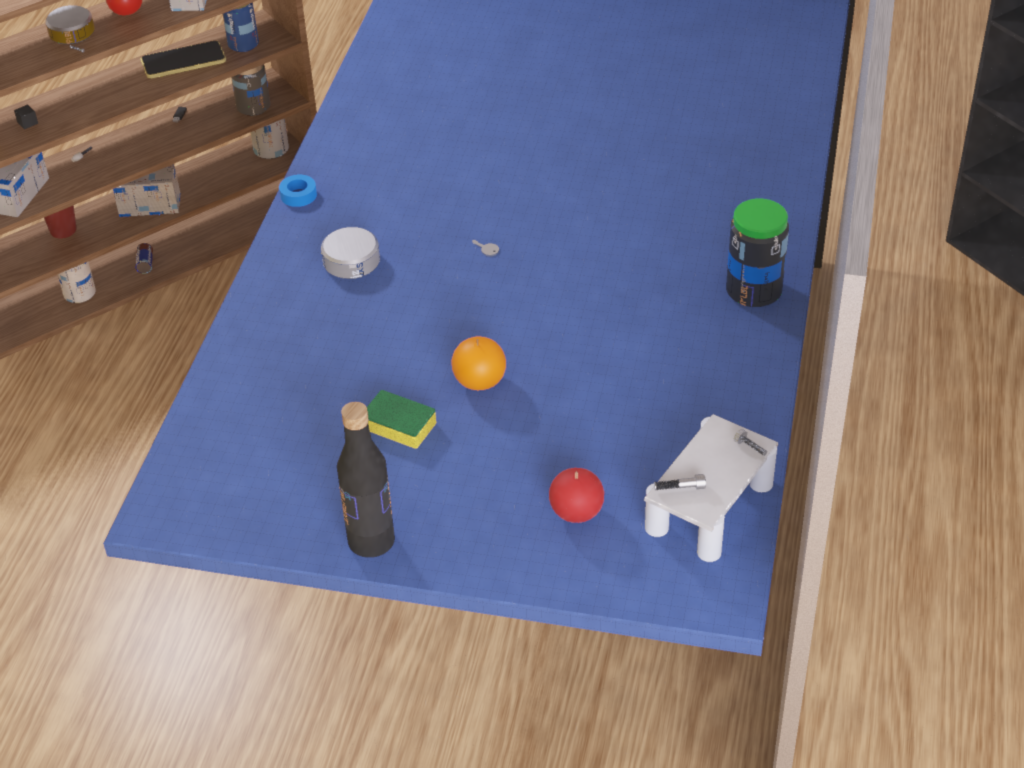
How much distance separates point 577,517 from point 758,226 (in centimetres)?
51.3

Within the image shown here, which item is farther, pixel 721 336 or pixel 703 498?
pixel 721 336

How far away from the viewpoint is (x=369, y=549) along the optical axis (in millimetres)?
2143

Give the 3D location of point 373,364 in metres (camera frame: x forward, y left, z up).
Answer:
(2.406, 0.194, 0.027)

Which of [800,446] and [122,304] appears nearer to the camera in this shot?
[800,446]

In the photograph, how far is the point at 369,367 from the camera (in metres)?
2.402

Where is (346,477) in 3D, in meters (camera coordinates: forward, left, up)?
(2.060, 0.198, -0.112)

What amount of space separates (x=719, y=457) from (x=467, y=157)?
0.804m

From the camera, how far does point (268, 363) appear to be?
2413mm

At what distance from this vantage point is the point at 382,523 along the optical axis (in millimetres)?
2121

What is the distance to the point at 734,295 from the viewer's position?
97.01 inches

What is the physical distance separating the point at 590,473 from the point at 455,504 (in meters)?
0.183

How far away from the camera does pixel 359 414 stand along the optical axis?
2.010 metres

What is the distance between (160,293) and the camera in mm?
3545

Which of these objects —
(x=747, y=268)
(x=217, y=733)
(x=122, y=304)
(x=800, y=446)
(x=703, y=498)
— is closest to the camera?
(x=703, y=498)

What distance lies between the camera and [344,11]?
429.3 centimetres

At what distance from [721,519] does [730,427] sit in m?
0.156
